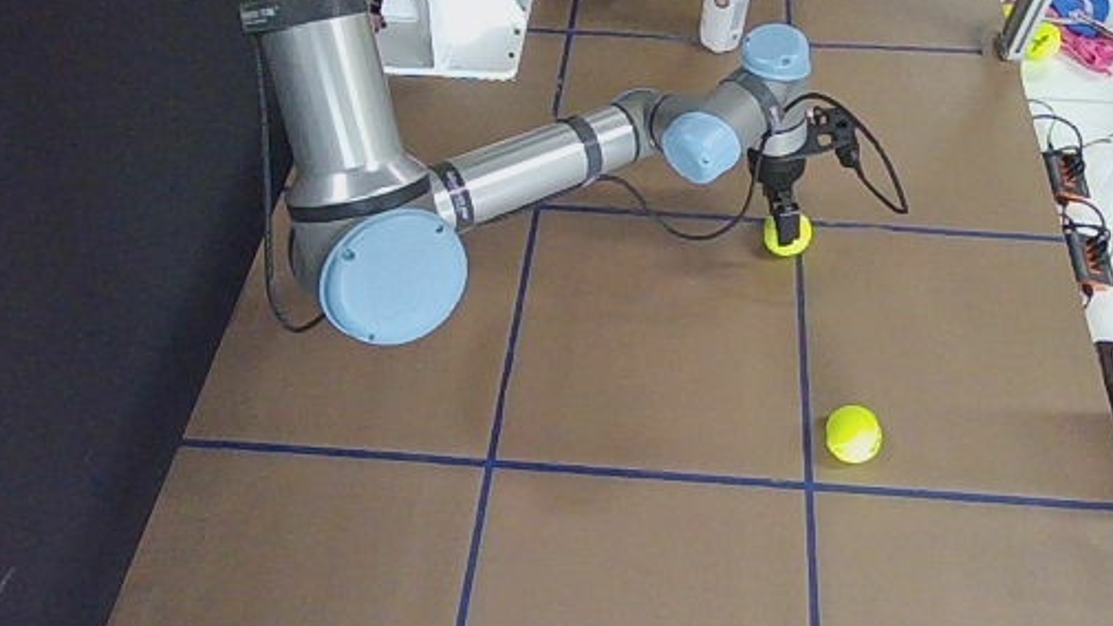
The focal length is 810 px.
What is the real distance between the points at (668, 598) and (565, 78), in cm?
86.0
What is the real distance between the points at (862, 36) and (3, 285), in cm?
130.0
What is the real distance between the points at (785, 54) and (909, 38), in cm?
68.3
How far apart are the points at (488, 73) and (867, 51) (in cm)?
67.1
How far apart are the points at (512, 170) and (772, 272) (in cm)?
47.5
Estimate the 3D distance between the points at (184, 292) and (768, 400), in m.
0.853
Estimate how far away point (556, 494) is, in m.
1.004
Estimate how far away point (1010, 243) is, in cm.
121.8
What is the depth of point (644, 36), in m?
1.481
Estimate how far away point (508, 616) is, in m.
0.926
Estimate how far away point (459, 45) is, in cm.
142.2
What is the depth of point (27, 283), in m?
0.861
